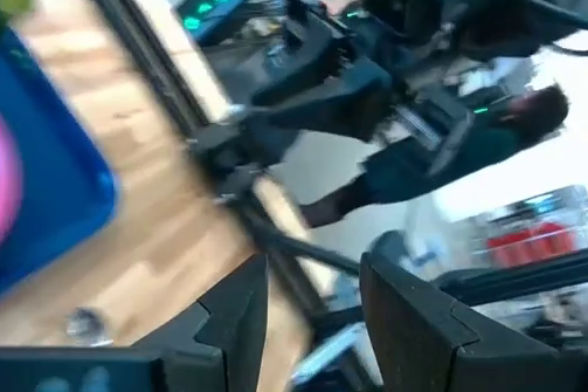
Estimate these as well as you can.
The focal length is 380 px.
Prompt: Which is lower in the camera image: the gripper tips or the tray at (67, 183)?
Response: The gripper tips are lower in the camera image.

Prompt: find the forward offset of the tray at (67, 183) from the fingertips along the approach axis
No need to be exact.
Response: Moving straight along its axis, the tool tip reaches the level of the tray at (67, 183) after 33 cm.

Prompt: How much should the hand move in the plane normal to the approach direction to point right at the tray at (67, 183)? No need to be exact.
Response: To line the gripper up with the tray at (67, 183) in its own frame, it should move 27 cm to the left and 7 cm down.

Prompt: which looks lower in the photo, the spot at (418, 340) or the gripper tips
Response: In the photo, the spot at (418, 340) appears lower than the gripper tips.

